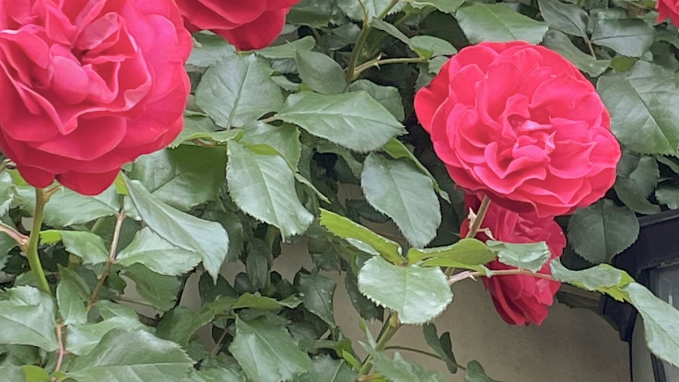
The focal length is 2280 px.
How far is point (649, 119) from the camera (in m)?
1.40
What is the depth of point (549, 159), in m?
1.20
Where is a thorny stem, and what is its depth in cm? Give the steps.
Pixel: (35, 240)
Endpoints: (37, 186), (43, 291)
Size in pixels = √((43 − 37)² + (291 − 186)²) = 105 px
True size ≈ 5.0 cm
Depth = focal length × true size ÷ size in pixels = 2280 × 5.0 ÷ 105 = 108.6 cm
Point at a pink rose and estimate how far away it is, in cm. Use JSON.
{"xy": [80, 65], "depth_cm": 97.4}
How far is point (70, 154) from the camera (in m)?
0.97
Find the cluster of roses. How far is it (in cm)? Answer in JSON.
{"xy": [80, 24], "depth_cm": 98.5}
